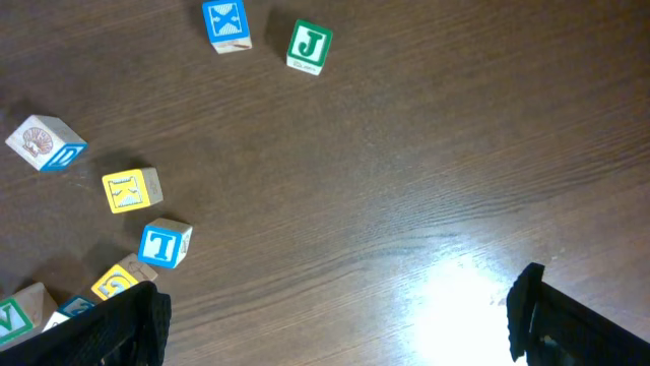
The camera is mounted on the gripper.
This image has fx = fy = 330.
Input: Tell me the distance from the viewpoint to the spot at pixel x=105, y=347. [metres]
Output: The depth is 0.069 metres.
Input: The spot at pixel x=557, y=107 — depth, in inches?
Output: I'd say 12.9 inches.
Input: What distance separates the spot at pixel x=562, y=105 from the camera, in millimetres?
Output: Its depth is about 328 millimetres.
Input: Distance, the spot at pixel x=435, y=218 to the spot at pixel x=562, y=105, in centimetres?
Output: Roughly 17.2 centimetres in a straight line.
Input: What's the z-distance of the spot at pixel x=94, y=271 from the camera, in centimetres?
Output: Roughly 29.0 centimetres from the viewpoint.
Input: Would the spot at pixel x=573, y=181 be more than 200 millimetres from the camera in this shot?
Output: yes
